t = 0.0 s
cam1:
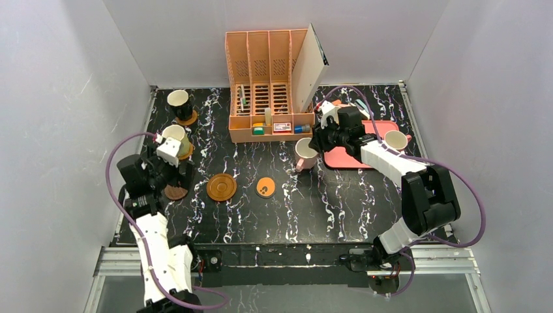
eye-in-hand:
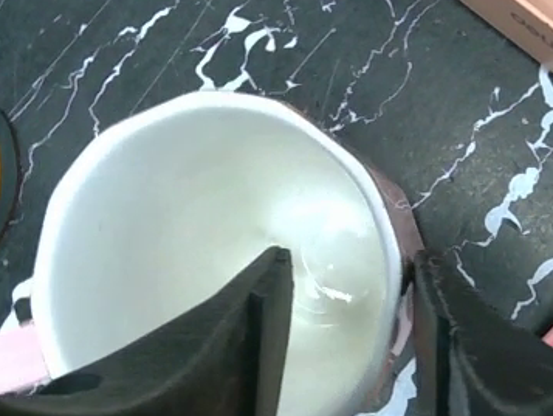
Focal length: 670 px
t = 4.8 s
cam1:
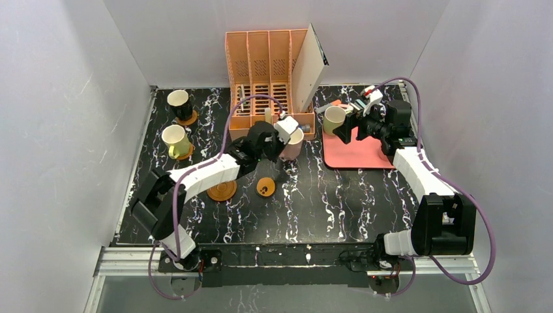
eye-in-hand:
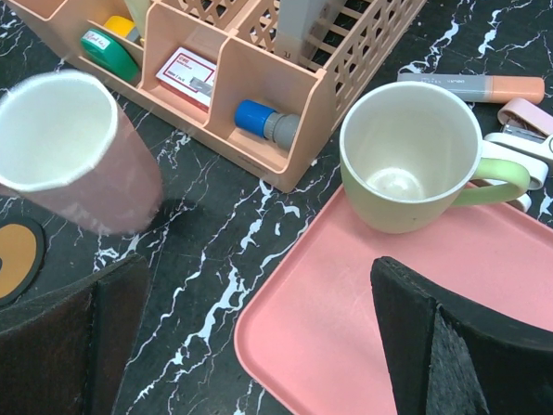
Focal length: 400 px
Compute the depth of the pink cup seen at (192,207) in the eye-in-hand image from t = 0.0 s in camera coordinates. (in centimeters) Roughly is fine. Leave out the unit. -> 17
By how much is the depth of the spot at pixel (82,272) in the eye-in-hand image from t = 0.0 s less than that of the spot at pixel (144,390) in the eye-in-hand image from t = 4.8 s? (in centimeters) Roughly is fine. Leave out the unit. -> 16
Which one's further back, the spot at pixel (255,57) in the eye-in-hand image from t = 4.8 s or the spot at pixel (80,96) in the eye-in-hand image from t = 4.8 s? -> spot at pixel (255,57) in the eye-in-hand image from t = 4.8 s
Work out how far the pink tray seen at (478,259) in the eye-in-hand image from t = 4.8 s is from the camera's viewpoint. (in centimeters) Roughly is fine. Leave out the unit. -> 30
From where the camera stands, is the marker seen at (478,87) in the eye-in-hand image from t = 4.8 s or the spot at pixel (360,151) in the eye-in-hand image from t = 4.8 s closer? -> spot at pixel (360,151) in the eye-in-hand image from t = 4.8 s
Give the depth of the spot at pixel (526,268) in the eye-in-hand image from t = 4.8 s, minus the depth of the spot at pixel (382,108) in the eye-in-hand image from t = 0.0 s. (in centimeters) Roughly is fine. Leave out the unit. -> 5
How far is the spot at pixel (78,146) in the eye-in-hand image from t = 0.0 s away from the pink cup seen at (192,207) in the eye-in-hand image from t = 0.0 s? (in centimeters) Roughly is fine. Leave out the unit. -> 13
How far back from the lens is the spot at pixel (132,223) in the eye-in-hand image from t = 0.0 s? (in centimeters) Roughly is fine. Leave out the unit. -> 16
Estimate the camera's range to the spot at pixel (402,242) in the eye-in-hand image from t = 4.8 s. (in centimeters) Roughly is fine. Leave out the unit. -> 32
